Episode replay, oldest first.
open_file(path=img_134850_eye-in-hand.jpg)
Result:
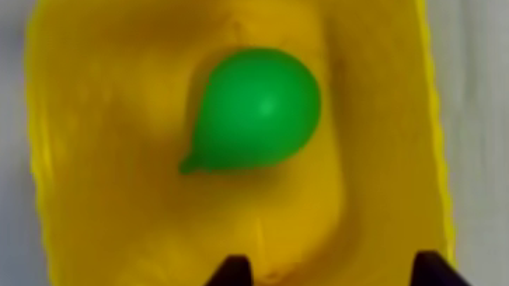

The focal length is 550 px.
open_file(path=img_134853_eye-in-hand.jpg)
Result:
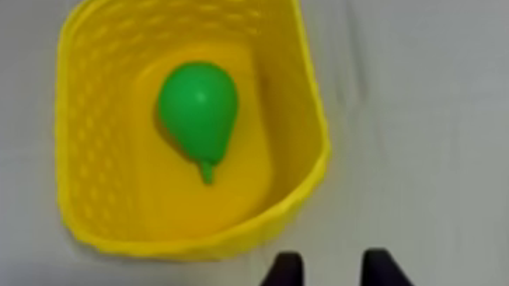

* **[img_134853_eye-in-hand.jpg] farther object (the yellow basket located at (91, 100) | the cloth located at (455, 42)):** The cloth
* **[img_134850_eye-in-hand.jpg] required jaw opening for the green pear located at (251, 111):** 6.8 cm
